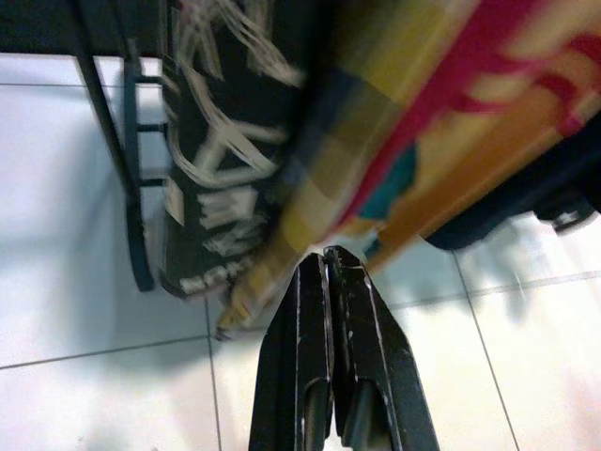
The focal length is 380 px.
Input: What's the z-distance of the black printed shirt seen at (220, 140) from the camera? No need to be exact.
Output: It's about 17 centimeters away.
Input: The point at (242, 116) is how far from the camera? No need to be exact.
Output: Its depth is about 16 centimeters.
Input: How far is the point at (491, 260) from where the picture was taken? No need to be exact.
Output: Approximately 90 centimeters.
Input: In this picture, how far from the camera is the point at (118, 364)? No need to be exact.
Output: 65 centimeters, roughly.
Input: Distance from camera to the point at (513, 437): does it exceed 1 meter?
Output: No
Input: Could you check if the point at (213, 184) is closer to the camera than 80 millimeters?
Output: No
